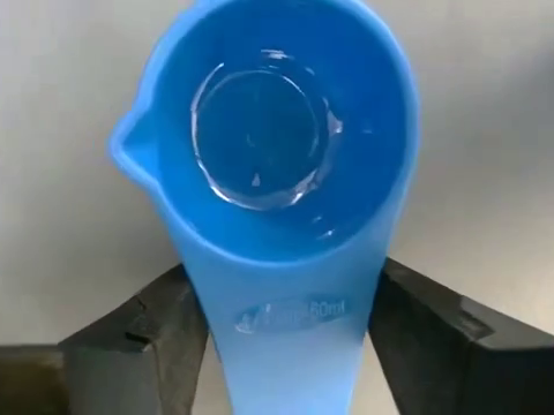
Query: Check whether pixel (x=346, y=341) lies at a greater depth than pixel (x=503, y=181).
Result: no
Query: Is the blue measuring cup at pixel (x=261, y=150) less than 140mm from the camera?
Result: yes
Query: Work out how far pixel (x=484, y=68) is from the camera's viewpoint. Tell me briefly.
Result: Close to 127mm.
